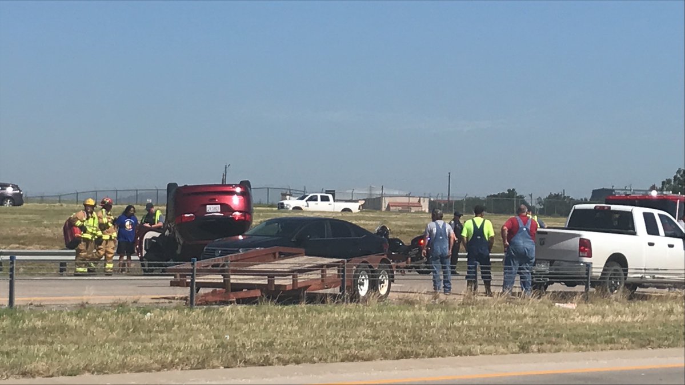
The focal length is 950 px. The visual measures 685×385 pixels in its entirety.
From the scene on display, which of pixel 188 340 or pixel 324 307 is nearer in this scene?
pixel 188 340

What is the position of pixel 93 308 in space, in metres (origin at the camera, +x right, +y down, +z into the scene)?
(-3.64, 1.71, 13.91)

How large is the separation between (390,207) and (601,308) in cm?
6160

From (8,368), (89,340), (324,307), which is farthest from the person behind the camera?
(324,307)

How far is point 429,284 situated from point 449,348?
7466mm

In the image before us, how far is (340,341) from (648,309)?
20.7ft

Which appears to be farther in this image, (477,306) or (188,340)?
(477,306)

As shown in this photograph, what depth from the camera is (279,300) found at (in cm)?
1559

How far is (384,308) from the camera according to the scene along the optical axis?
1455cm

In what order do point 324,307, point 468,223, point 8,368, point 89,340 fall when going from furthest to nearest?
point 468,223, point 324,307, point 89,340, point 8,368

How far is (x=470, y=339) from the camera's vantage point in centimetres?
1199

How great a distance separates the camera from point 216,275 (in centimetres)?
1496

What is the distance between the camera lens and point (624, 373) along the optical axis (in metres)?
10.4

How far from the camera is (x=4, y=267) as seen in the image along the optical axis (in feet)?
53.1

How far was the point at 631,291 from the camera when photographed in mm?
18578

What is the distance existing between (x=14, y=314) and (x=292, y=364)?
4784mm

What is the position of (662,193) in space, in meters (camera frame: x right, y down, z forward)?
(9.98, 0.02, 29.64)

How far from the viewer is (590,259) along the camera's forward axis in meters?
17.7

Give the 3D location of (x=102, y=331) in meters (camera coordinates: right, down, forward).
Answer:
(-3.00, 1.74, 11.87)

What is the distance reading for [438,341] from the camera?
38.5 feet

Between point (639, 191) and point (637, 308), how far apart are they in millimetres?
19208

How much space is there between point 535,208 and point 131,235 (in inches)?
1565

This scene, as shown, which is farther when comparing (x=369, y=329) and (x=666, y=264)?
(x=666, y=264)
